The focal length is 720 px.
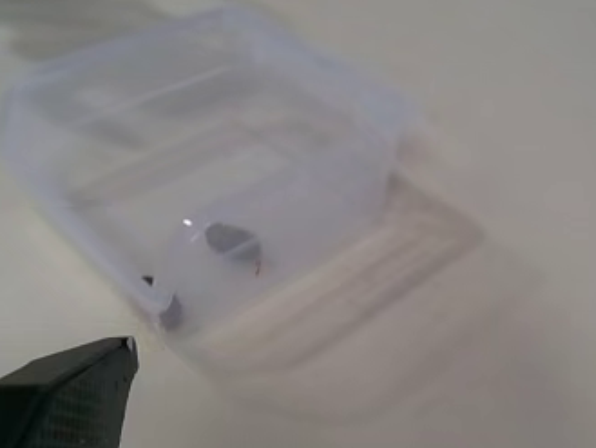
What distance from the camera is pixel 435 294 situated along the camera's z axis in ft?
0.748

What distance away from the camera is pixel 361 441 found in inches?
7.14

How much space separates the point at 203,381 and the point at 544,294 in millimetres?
111

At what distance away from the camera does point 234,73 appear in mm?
333

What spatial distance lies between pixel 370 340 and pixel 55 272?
0.104m

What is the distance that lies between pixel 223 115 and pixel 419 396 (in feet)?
0.528

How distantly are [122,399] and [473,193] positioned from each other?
7.71 inches

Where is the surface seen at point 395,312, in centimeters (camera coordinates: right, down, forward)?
(3.1, 2.8, 22.3)

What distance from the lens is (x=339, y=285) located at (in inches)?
9.17

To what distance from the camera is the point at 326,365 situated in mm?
205

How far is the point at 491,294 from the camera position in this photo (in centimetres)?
22.7

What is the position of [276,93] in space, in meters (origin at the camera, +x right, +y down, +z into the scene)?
(-0.009, -0.056, 0.321)

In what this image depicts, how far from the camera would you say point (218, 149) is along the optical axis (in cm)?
29.2

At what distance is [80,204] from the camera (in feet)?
0.863

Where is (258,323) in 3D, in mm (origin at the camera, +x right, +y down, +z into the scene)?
(-12, 31, 220)

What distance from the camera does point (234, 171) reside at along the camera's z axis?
11.09 inches
